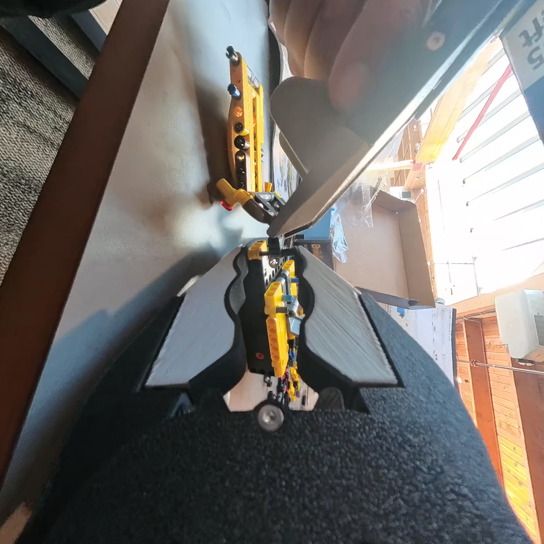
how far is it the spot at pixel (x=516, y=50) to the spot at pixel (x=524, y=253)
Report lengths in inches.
Approx. 226.4 inches.
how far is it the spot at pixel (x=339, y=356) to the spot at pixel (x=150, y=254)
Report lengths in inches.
Approx. 3.2 inches.
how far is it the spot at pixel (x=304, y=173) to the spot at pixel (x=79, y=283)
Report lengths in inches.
Approx. 5.1 inches.
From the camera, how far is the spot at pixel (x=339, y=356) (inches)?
Approx. 2.8 inches.
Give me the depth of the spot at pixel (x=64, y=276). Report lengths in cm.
Approx. 6.7 centimetres.
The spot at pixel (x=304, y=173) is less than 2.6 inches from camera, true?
No.
